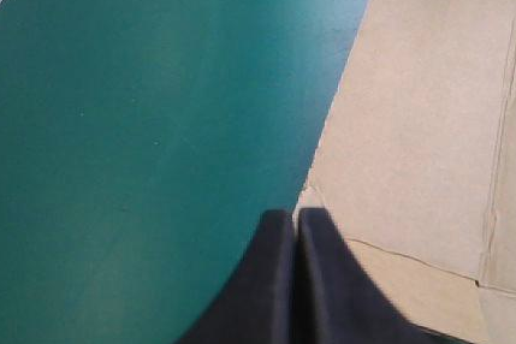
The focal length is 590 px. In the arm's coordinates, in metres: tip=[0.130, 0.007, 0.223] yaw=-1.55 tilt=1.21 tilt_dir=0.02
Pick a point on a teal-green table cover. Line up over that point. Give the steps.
Teal-green table cover: at (128, 78)
Where the gripper would land: below the picture
Gap right in the picture ≈ -0.117 m
Gap up in the picture ≈ 0.270 m
Picture right, in the arm's axes = (cos(yaw), sin(yaw)) = (cos(-1.55), sin(-1.55)) = (0.021, -1.000)
Picture up, in the arm's axes = (-sin(yaw), cos(yaw)) = (1.000, 0.021)
Move = gap right × picture right + gap up × picture up = -0.117 × (0.021, -1.000) + 0.270 × (1.000, 0.021) = (0.268, 0.123) m
Goal = tip + move = (0.130, 0.007) + (0.268, 0.123) = (0.398, 0.130) m
Distance to move = √(0.268² + 0.123²) = 0.295 m
Already lined up (within 0.02 m)? 0.295 ≥ 0.02, so no
